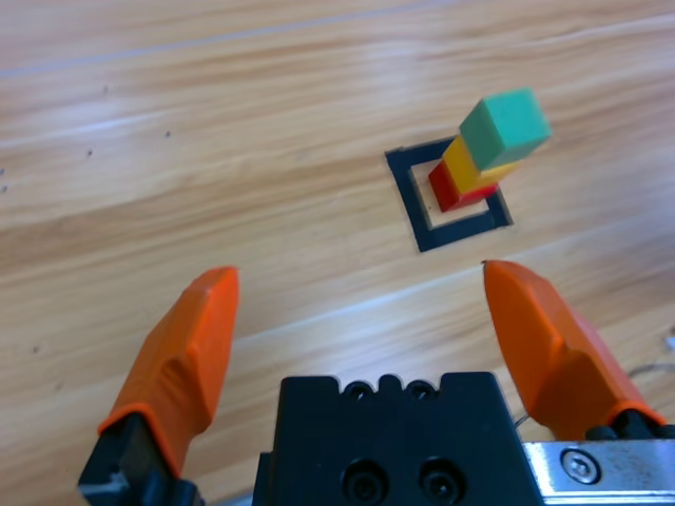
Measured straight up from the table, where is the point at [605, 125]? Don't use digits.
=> zero centimetres
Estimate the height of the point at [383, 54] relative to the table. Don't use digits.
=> zero centimetres
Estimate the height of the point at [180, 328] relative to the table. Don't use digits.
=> twenty-five centimetres
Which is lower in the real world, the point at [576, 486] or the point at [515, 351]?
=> the point at [515, 351]
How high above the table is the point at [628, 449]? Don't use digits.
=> twenty-nine centimetres
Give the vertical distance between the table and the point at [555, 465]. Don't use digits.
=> twenty-nine centimetres
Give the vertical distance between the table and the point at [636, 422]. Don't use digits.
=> twenty-eight centimetres
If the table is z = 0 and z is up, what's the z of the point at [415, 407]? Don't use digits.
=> twenty-eight centimetres
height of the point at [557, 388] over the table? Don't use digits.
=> twenty-six centimetres
